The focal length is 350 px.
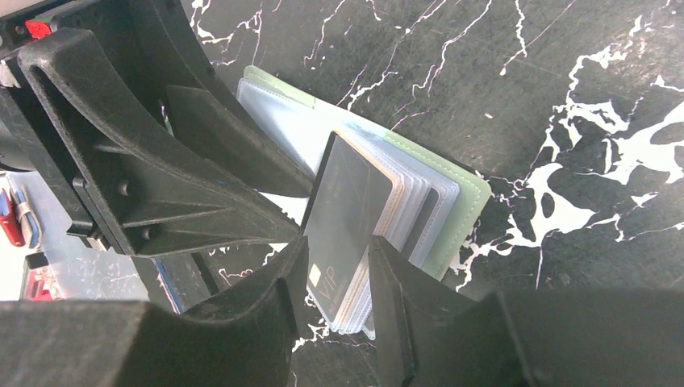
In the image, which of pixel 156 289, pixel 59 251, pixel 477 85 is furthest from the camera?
pixel 59 251

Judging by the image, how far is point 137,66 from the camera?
0.509 ft

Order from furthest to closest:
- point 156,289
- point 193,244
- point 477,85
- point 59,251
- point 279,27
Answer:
point 59,251
point 156,289
point 279,27
point 193,244
point 477,85

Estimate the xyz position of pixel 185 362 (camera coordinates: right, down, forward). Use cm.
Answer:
(-1.9, 2.0, 4.2)

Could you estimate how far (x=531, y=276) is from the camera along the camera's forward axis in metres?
0.147

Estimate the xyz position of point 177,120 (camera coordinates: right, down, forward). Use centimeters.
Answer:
(-8.4, -3.9, 17.7)

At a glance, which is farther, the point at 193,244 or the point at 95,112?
the point at 193,244

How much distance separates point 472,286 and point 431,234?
0.110 ft

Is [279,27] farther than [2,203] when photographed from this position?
No

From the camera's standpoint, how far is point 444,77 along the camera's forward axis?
15.3 cm

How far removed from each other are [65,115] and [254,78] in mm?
122

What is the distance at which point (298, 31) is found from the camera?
0.198 metres

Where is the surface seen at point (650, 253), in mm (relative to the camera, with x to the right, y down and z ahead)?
(108, 20, 121)

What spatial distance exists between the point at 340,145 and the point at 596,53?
0.346 feet

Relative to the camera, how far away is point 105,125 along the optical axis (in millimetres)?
116

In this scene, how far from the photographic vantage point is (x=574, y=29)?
0.403 ft

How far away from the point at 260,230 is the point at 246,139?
0.048 m

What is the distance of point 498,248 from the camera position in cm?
15.3

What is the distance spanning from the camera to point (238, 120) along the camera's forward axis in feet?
0.578

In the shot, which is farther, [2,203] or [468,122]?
[2,203]

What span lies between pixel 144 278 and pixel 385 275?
1.234 feet

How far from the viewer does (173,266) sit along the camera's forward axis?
1.162 ft

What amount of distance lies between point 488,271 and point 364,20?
0.133 meters
